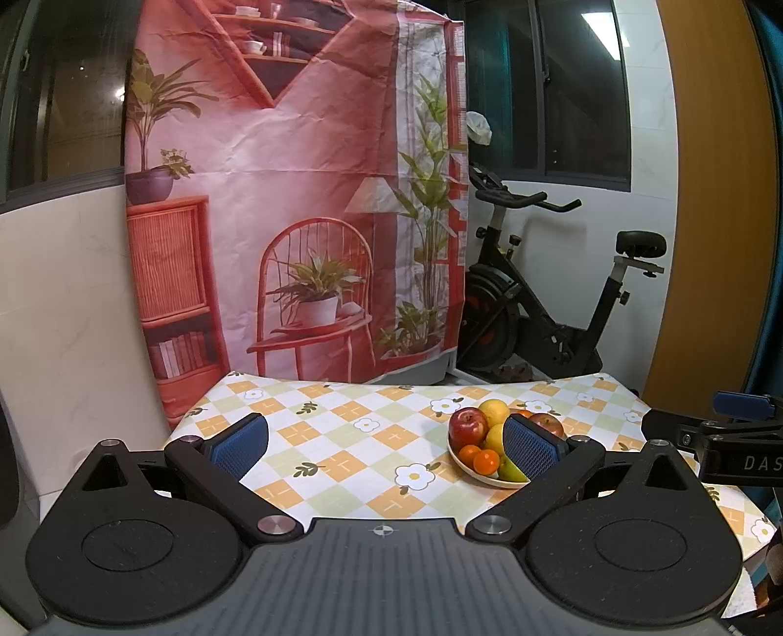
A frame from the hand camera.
- the dark red apple at (469, 424), width
Give it in mm.
- Close to 60 millimetres.
- Depth of the beige plate from the viewer? Give it in mm.
- Depth: 442 millimetres.
- In three-dimensional space, how far apart are the beige plate at (485, 480) and the yellow lemon at (495, 409)? Give it in mm.
- My estimate is 134 millimetres.
